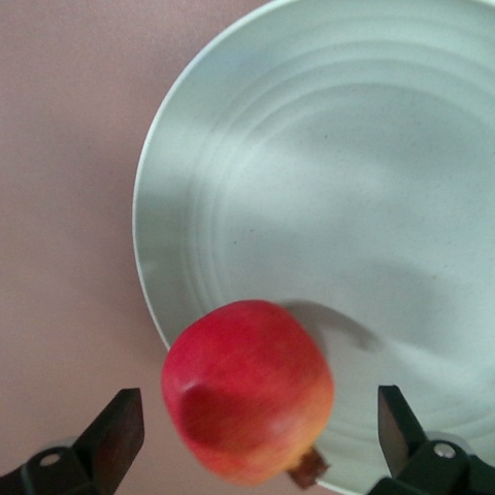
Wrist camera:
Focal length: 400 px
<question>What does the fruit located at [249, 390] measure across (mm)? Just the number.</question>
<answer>68</answer>
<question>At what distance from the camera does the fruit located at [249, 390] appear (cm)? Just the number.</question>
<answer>15.6</answer>
